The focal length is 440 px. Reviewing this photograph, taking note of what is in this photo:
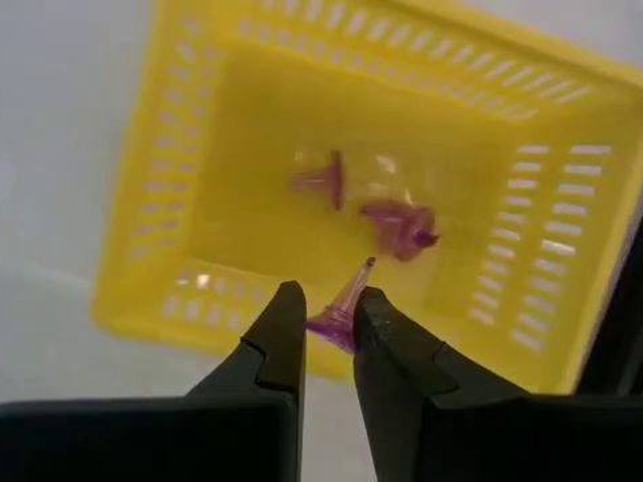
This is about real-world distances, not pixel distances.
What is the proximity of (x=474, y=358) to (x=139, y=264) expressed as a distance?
0.127m

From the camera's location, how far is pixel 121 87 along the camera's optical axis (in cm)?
16.5

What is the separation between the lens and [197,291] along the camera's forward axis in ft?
0.510

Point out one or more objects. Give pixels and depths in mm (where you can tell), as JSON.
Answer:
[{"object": "yellow tray", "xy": [160, 201], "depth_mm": 141}, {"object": "tiny purple cone-shaped trinket", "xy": [342, 307]}]

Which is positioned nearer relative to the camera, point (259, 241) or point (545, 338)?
point (545, 338)

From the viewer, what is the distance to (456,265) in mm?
194

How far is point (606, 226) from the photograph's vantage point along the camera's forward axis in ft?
0.474

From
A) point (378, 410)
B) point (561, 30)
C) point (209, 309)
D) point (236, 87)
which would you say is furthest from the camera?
point (561, 30)

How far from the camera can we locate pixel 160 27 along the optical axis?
0.373 feet

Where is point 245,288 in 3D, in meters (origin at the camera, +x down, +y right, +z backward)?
(0.018, -0.029, -0.168)

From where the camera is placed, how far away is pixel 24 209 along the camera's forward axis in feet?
0.545

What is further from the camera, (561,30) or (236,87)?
(561,30)

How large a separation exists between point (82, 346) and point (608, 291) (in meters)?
0.239

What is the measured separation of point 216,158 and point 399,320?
112 millimetres

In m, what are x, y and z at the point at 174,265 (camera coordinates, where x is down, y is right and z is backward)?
(0.009, -0.055, -0.162)

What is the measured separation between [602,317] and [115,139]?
0.231 meters

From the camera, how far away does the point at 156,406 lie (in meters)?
0.035

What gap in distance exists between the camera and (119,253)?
0.403 ft
